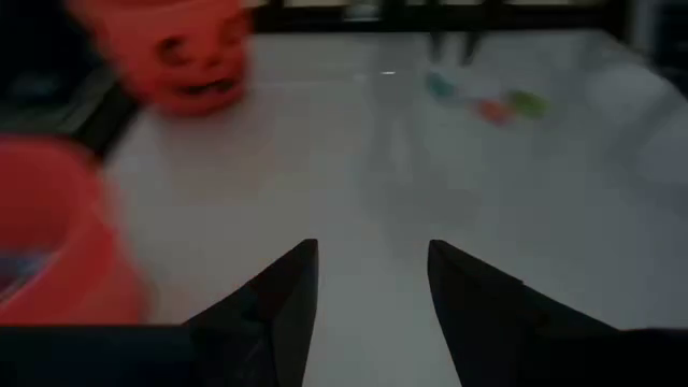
**Question:** What distance is the spot at x=414, y=175 from the camera at?
**Answer:** The camera is separated from the spot at x=414, y=175 by 36.5 cm.

**Question:** The spot at x=446, y=270 — depth?
**Answer:** The photo places the spot at x=446, y=270 at a depth of 9.0 cm.

**Question:** delta depth the spot at x=205, y=278 vs the spot at x=393, y=353?
**Answer:** Along the optical axis, the spot at x=205, y=278 is offset behind the spot at x=393, y=353 by 3.9 cm.

**Question:** Given 20 cm, is the spot at x=116, y=199 nearer the camera than that? Reply YES or NO.
**Answer:** NO

